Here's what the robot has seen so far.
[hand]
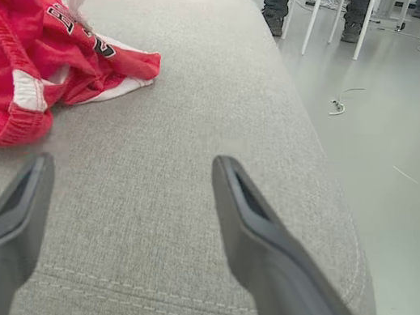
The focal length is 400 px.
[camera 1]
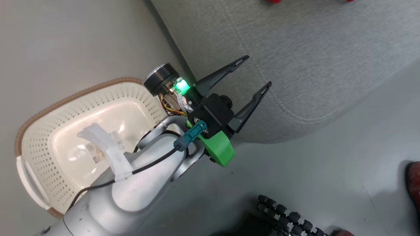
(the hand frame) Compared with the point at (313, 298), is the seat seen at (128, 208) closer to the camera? No.
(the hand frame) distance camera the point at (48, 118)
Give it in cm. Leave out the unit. 25
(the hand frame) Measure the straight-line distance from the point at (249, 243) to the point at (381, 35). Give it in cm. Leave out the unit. 276
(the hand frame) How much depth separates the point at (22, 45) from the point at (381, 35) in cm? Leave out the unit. 232
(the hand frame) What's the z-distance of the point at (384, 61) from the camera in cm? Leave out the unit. 206
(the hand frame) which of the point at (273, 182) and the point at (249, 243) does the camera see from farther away point at (273, 182)
